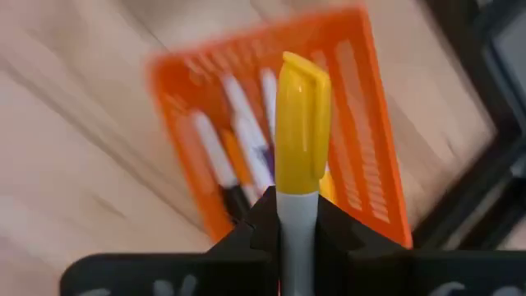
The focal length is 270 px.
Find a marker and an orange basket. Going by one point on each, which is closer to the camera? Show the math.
Marker: pixel (304, 85), depth ≈ 6.6 cm
Orange basket: pixel (327, 36), depth ≈ 15.2 cm
Comparison: 6.6 < 15.2
Answer: marker
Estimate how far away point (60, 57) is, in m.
0.15
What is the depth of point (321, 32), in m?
0.14
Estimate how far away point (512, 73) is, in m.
0.22
